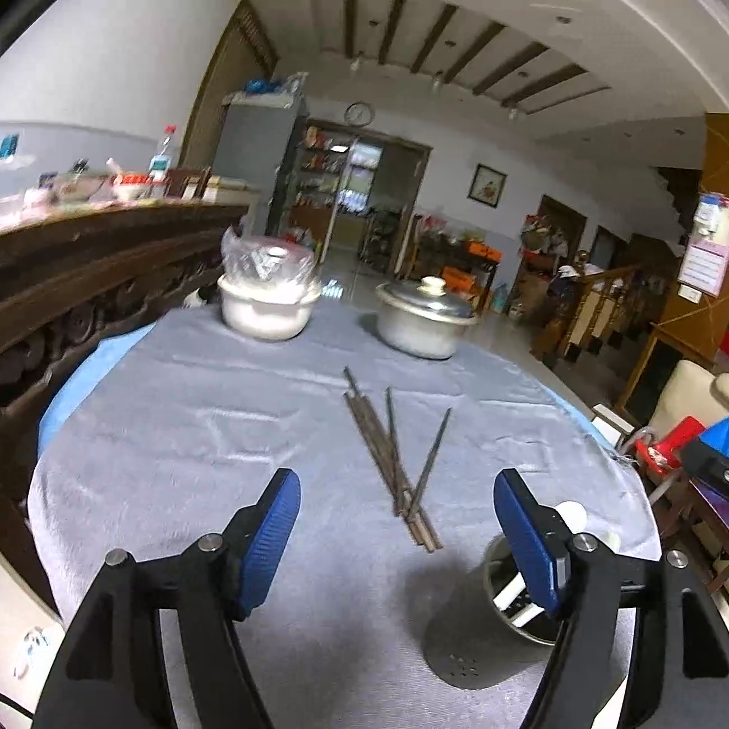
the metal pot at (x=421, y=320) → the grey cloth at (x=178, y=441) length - 45.7 centimetres.
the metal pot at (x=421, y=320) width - 19.4 centimetres.
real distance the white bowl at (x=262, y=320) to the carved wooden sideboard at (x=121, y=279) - 24.7 centimetres.
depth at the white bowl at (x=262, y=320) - 51.5 centimetres.
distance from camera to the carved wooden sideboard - 38.0 centimetres.
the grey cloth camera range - 29.0 centimetres.
